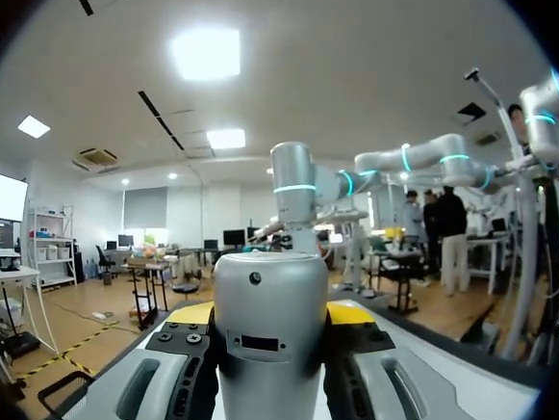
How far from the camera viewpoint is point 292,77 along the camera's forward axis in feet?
6.216

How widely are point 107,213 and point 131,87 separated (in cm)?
440.0

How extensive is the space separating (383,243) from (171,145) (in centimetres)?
361.4

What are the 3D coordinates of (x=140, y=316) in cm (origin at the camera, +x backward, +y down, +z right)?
(-159.8, 113.5, -148.9)

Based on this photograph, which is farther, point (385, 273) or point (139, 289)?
point (139, 289)

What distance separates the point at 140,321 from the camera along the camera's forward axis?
159.0 cm

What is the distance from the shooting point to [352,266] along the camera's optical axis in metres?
2.176

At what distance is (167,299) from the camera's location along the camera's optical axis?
263.4cm

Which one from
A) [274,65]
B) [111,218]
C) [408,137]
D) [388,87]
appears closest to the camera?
[274,65]

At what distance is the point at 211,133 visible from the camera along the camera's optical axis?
2.899 m

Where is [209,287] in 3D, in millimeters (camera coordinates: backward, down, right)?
(-3767, 1573, -1426)

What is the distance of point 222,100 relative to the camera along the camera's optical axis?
2195mm

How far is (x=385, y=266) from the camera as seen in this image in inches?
98.80

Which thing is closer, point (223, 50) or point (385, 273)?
point (223, 50)

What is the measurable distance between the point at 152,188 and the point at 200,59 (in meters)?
4.431

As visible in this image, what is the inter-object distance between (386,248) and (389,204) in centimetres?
280.0

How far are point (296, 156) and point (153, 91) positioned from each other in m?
2.285

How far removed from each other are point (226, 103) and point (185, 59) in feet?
3.147

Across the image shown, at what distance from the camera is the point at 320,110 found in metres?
2.550

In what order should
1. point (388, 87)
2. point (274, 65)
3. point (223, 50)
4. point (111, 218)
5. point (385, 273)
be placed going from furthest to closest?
1. point (111, 218)
2. point (385, 273)
3. point (388, 87)
4. point (274, 65)
5. point (223, 50)

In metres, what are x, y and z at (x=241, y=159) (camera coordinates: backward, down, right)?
(-3.940, -1.011, -0.743)

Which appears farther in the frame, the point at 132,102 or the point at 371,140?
the point at 371,140

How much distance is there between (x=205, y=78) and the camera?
173.7cm
